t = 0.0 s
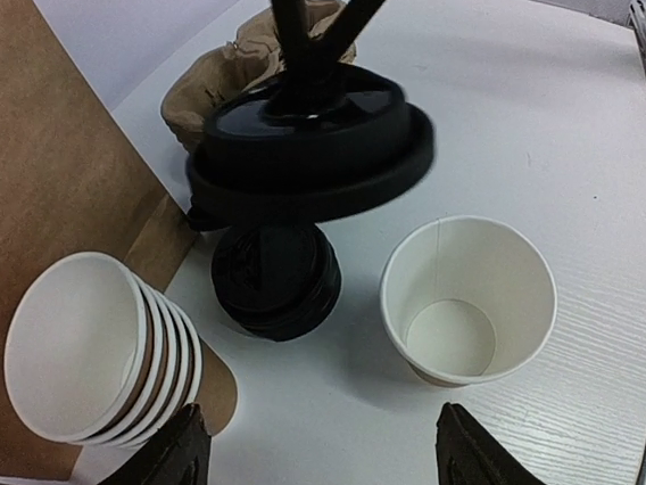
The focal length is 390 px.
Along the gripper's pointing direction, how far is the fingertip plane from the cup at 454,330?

136 mm

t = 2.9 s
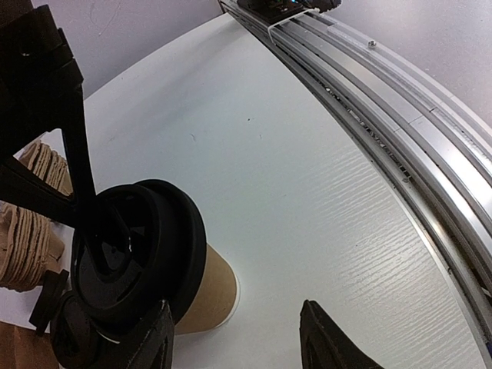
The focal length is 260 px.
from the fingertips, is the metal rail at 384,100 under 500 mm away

Yes

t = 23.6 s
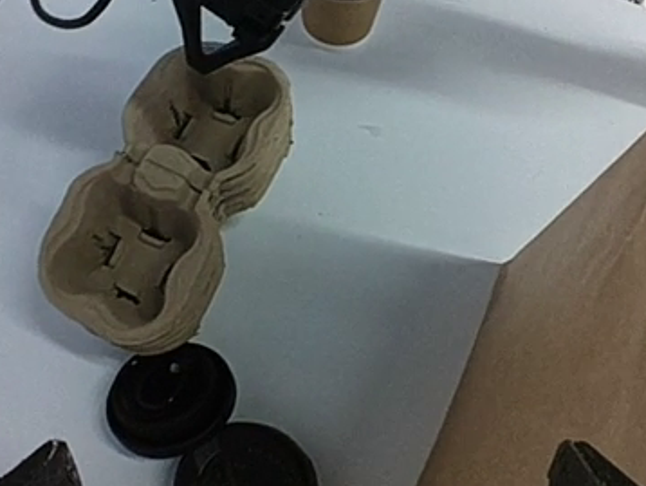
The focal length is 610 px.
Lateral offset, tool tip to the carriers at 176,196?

90 mm to the left

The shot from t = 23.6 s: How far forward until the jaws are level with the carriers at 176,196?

267 mm

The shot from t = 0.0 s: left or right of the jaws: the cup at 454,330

Right

